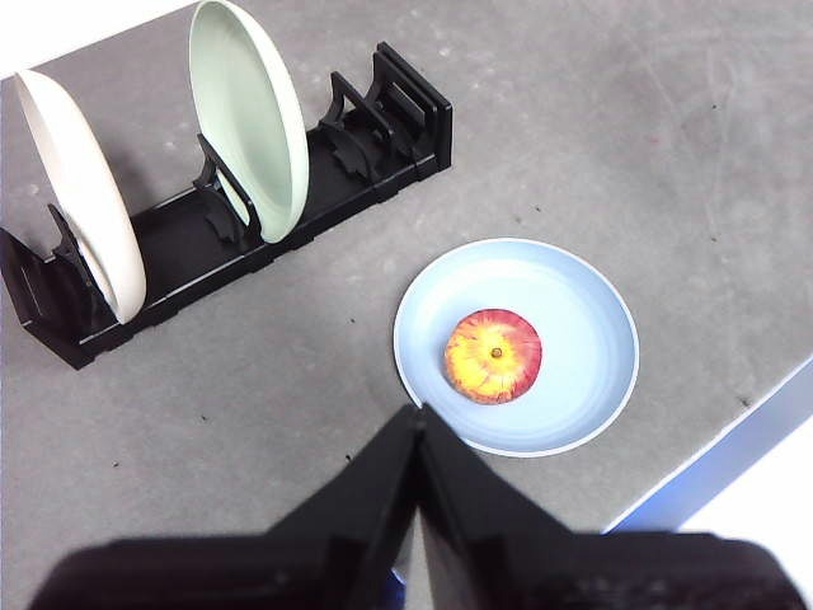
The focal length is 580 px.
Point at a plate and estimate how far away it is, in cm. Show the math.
Pixel: (579, 317)
Edge pixels: (422, 271), (613, 419)
Span in the image = √((613 − 422)² + (419 − 271)²) = 242 px
Real span ≈ 19.8 cm
Distance from the camera = focal length × real span / span in the image = 580 × 19.8 / 242 = 47.5 cm
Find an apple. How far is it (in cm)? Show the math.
Pixel: (492, 355)
Edge pixels: (445, 356), (541, 356)
Span in the image = 541 − 445 = 96 px
Real span ≈ 7.6 cm
Distance from the camera = focal length × real span / span in the image = 580 × 7.6 / 96 = 45.9 cm
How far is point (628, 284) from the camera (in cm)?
52.3
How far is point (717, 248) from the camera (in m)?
0.538
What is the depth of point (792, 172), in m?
0.579
